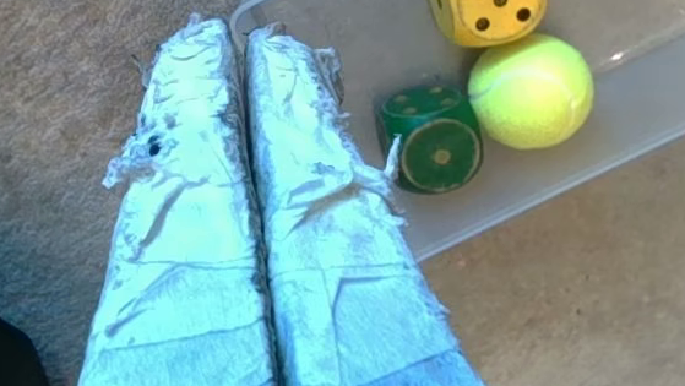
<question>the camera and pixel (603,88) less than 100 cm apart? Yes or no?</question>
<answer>yes</answer>
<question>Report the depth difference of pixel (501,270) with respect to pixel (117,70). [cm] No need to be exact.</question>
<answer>~11 cm</answer>
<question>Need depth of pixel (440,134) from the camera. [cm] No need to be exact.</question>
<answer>~46 cm</answer>
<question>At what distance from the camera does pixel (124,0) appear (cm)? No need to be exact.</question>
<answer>~44 cm</answer>
